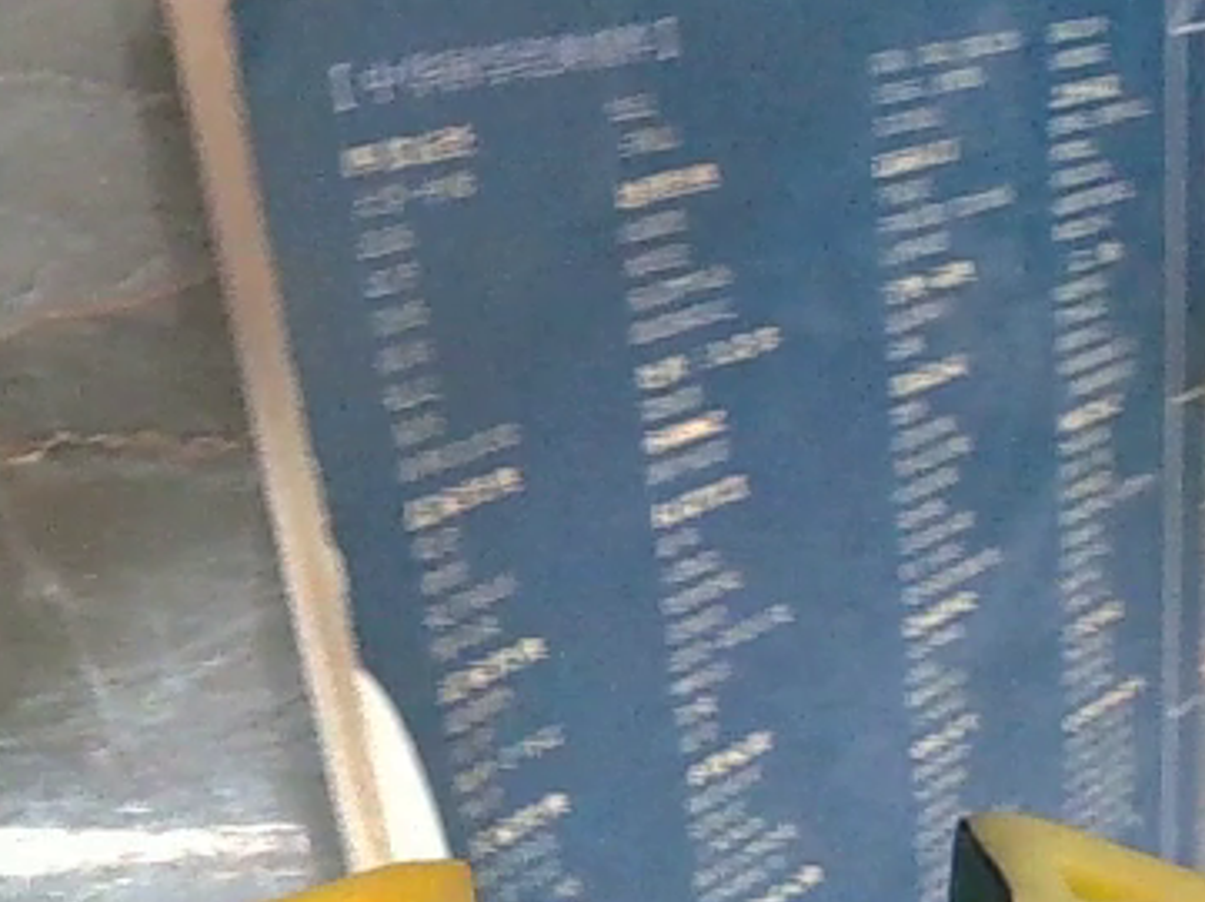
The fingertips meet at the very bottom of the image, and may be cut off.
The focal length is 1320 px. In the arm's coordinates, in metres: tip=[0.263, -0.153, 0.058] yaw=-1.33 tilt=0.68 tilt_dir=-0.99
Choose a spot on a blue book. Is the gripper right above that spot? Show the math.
Blue book: at (746, 502)
Where the gripper would land: (465, 692)
Offset right in the picture ≈ 0.033 m
Offset up in the picture ≈ 0.013 m
Picture right, in the arm's axes = (cos(yaw), sin(yaw)) = (cos(-1.33), sin(-1.33)) = (0.238, -0.971)
Picture up, in the arm's axes = (-sin(yaw), cos(yaw)) = (0.971, 0.238)
Move = offset right × picture right + offset up × picture up = 0.033 × (0.238, -0.971) + 0.013 × (0.971, 0.238) = (0.020, -0.029) m
Target = tip + move = (0.263, -0.153) + (0.020, -0.029) = (0.283, -0.182) m
Length of the move = √(0.020² + (-0.029)²) = 0.035 m
Lined up (within 0.02 m)? 0.035 ≥ 0.02, so no
